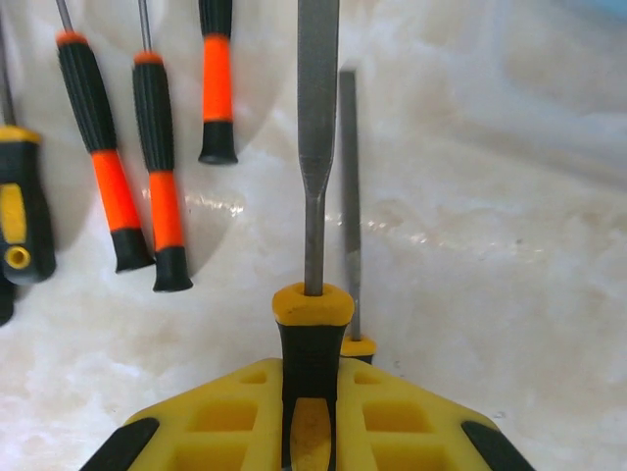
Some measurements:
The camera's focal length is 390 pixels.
(1) Which is further into the scene, the spot at pixel (21,49) or the spot at pixel (607,344)?
A. the spot at pixel (607,344) B. the spot at pixel (21,49)
Solution: A
(2) The spot at pixel (528,397) is how far from the spot at pixel (21,49)?
A. 60.2 centimeters B. 18.1 centimeters C. 27.0 centimeters D. 40.3 centimeters
Solution: C
(3) Could you estimate how far the pale table seen at (490,245) is from the camera?
A. 5.2 centimeters B. 9.5 centimeters C. 17.5 centimeters
Solution: C
(4) Let me know the depth of the spot at pixel (207,307).
A. 25.9 centimeters B. 10.9 centimeters C. 16.8 centimeters D. 7.1 centimeters
Solution: C
(5) Guess how far the spot at pixel (528,397) is from the lens.
A. 18.3 centimeters B. 11.2 centimeters
Solution: A
(6) Find the depth of the spot at pixel (455,363).
A. 17.9 centimeters B. 12.7 centimeters C. 25.1 centimeters
Solution: A
(7) Please give distance of the pale table seen at (490,245) from the spot at pixel (221,197).
A. 24.2 centimeters B. 12.2 centimeters
Solution: B
